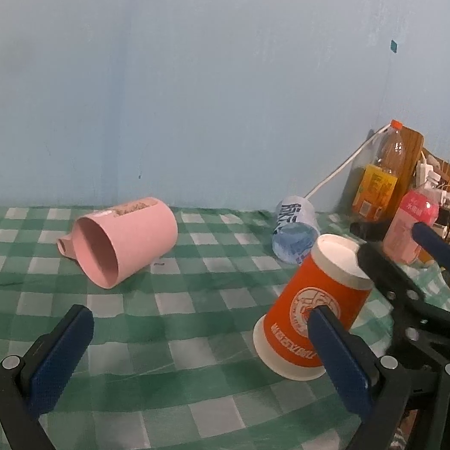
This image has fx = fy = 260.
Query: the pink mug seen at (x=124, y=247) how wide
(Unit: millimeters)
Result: 66 mm
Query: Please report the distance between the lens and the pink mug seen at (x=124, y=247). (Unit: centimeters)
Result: 22.1 cm
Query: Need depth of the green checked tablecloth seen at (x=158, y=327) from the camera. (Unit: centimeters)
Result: 21.8 cm
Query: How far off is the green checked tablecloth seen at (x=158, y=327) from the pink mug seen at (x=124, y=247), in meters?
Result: 0.076 m
